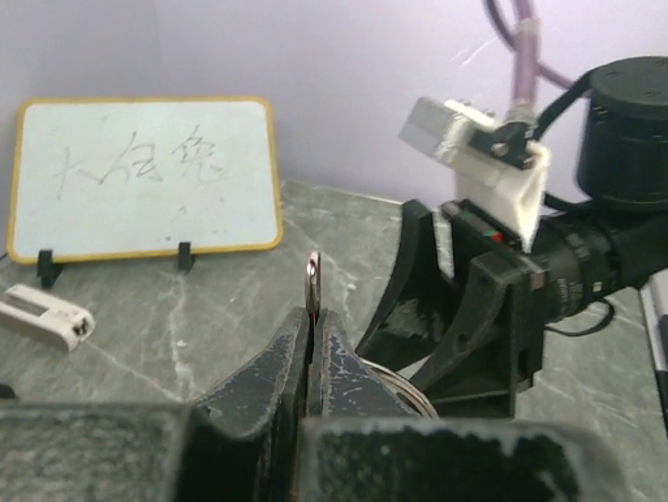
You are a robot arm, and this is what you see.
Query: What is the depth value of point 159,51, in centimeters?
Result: around 79 centimeters
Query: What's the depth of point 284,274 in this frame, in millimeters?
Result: around 594 millimeters
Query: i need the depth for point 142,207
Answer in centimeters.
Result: around 59 centimeters
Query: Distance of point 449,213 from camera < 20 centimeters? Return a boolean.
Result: false
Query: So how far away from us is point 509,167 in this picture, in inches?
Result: around 9 inches
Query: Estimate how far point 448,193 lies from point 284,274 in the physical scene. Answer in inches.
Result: around 12 inches
